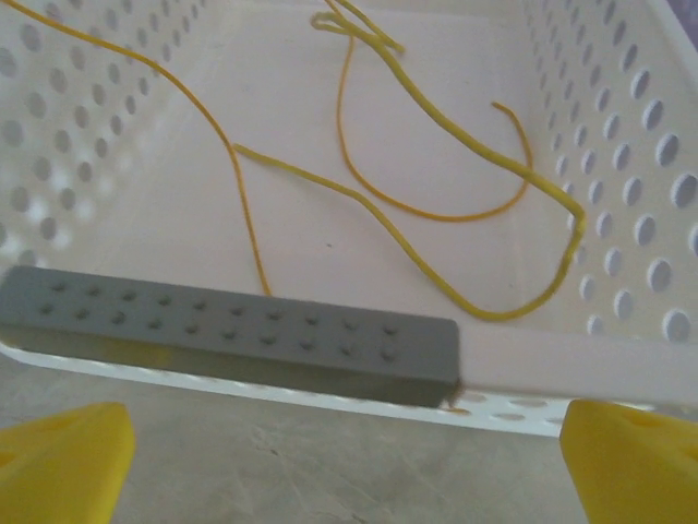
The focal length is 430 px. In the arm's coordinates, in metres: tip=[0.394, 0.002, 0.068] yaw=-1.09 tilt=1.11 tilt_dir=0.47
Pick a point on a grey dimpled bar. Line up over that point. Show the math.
Grey dimpled bar: at (229, 333)
Going straight down, the gripper lands at: (346, 425)
Error right in the image ≈ -0.020 m
Error up in the image ≈ 0.003 m
Image right, in the arm's axes = (cos(yaw), sin(yaw)) = (cos(-1.09), sin(-1.09)) = (0.462, -0.887)
Image up, in the arm's axes = (-sin(yaw), cos(yaw)) = (0.887, 0.462)
Move = error right × image right + error up × image up = -0.020 × (0.462, -0.887) + 0.003 × (0.887, 0.462) = (-0.007, 0.019) m
New position = tip + move = (0.394, 0.002) + (-0.007, 0.019) = (0.387, 0.021) m
Distance to move = √((-0.007)² + 0.019²) = 0.02025 m
Lined up already (within 0.02 m)? 0.02025 ≥ 0.02, so no
